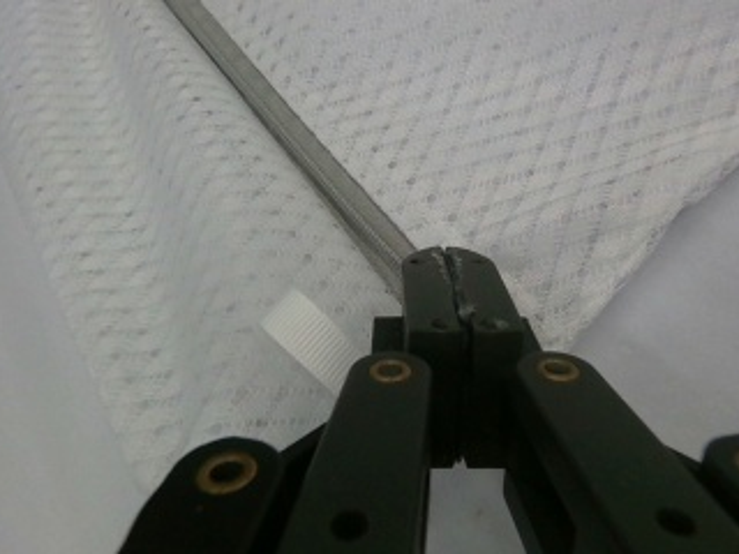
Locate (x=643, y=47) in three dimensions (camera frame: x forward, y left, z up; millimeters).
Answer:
(121, -70, 59)

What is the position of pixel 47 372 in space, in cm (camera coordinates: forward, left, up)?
(14.4, 8.7, -2.6)

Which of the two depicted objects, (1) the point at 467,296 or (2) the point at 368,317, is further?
(2) the point at 368,317

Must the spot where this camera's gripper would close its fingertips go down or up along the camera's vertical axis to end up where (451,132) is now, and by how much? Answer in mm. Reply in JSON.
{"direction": "up", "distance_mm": 45}

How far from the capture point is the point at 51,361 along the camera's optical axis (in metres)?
0.14

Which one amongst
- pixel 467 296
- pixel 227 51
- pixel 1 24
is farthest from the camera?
pixel 1 24

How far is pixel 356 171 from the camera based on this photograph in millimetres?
134

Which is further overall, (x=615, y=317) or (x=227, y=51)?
(x=227, y=51)

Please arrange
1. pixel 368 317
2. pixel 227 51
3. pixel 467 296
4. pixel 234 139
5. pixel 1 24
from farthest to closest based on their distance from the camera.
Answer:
1. pixel 1 24
2. pixel 227 51
3. pixel 234 139
4. pixel 368 317
5. pixel 467 296

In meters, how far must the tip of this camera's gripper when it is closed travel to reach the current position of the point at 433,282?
0.03

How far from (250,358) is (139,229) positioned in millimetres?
59

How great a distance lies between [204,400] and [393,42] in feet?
0.38

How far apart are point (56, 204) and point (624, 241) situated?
152 mm

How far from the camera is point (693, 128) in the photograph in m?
0.11

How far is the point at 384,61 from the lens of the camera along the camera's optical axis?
0.493 feet

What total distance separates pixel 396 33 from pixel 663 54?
76 mm

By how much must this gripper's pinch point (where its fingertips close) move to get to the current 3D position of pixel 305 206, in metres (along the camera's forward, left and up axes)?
(0.005, 0.033, 0.022)

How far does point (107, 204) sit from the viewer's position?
5.82 inches

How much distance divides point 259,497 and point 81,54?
0.20 m

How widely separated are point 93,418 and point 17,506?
2.6 centimetres

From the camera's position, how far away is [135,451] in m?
0.10

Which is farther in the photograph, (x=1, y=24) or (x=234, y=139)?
(x=1, y=24)

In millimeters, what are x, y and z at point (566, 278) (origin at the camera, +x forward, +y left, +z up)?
(97, -39, 0)

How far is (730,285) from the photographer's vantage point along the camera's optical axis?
0.10 m

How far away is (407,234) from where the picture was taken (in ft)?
0.36

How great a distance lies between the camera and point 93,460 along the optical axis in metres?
0.13

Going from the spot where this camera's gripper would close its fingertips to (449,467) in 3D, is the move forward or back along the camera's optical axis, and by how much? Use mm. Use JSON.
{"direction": "back", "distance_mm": 33}
